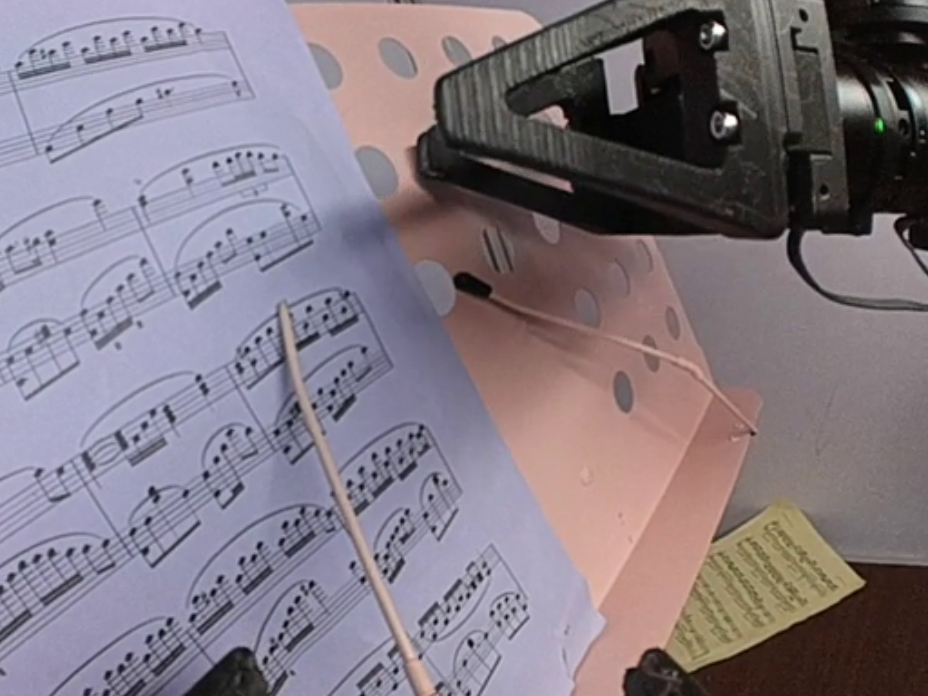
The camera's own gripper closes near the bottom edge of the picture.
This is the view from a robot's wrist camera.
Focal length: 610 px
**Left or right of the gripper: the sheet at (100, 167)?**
left

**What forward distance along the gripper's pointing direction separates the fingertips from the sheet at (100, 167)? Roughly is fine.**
0.08 m

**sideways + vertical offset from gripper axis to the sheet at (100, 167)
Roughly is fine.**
0.09 m left / 0.08 m up

